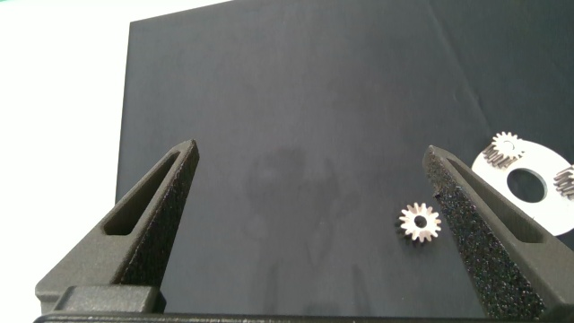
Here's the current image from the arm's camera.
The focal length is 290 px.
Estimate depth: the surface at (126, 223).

approx. 8.4 centimetres

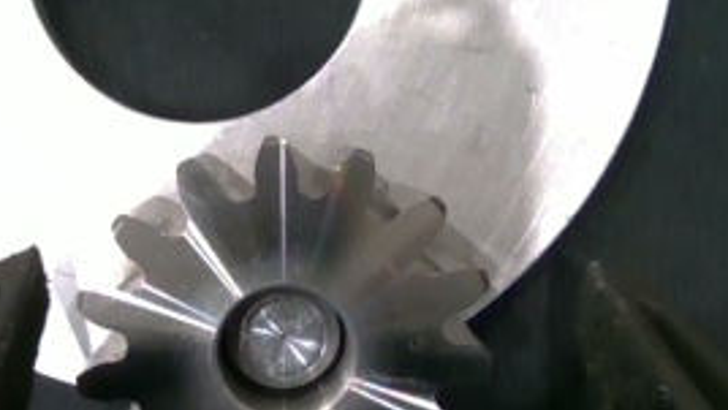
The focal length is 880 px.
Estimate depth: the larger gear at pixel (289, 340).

approx. 10.9 centimetres

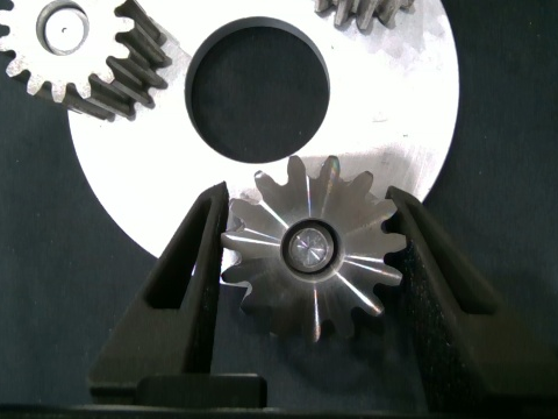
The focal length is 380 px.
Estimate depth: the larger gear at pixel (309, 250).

approx. 10.0 centimetres

